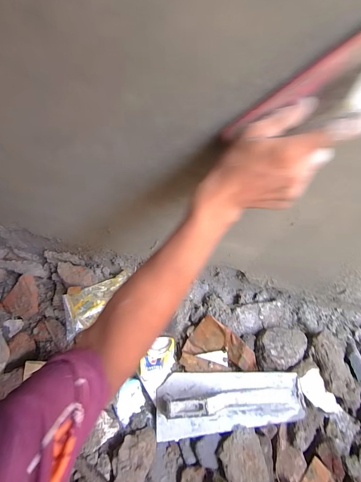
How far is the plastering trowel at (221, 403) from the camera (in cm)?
50.6
